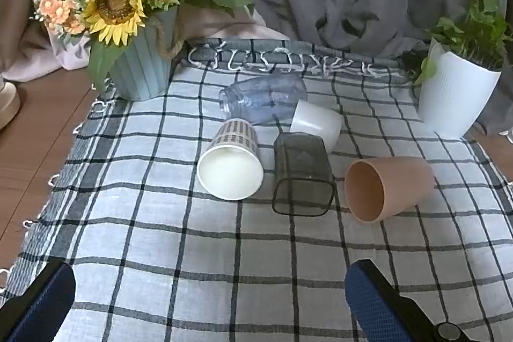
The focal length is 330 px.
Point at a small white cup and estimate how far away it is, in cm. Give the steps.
Position in the image: (229, 171)
Endpoints: (209, 144), (262, 180)
Size in the image = √((262 − 209)² + (180 − 144)²) = 64 px
Physical size ≈ 7.0 cm
Distance from the camera = focal length × physical size ÷ size in the image = 330 × 7.0 ÷ 64 = 36.1 cm
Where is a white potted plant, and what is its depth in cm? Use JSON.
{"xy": [462, 66], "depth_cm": 37.9}
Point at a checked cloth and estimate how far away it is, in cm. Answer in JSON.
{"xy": [209, 321], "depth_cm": 28.7}
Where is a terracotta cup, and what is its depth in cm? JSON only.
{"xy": [400, 185], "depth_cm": 32.3}
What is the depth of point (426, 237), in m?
0.340
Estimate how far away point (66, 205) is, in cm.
38.5
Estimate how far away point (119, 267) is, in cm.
32.9
